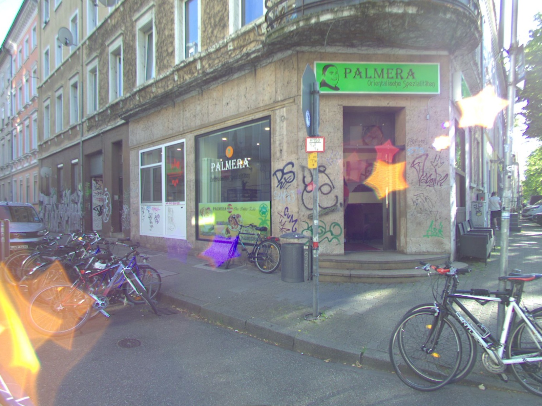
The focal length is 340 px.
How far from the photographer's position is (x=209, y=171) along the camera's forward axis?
9085 mm

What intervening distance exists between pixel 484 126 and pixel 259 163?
359 inches

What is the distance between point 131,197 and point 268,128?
6.26m

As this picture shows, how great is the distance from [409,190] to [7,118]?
112 ft

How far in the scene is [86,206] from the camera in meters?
15.4

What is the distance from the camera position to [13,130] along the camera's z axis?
85.7ft

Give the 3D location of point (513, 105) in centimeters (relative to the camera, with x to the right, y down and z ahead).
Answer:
(216, -85, 307)

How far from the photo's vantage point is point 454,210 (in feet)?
22.9

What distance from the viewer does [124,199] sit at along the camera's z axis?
40.8ft

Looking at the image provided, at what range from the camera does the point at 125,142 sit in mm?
12265

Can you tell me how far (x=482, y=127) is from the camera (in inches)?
540

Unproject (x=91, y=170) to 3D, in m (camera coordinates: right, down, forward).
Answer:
(-8.28, -1.44, 15.35)

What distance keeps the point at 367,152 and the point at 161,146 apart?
20.3ft

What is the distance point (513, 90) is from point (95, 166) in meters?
15.7

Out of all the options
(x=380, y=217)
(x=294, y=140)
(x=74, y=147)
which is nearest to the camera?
(x=294, y=140)

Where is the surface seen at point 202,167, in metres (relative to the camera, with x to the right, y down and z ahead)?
(-1.88, -0.93, 9.19)

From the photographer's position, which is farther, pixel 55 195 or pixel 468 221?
pixel 55 195

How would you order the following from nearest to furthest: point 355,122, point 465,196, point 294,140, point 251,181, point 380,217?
point 294,140, point 355,122, point 465,196, point 380,217, point 251,181

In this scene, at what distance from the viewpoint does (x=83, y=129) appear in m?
15.4

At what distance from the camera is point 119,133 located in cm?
1259

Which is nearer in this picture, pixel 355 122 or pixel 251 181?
pixel 355 122

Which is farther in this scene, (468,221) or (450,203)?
(468,221)

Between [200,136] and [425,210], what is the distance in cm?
565
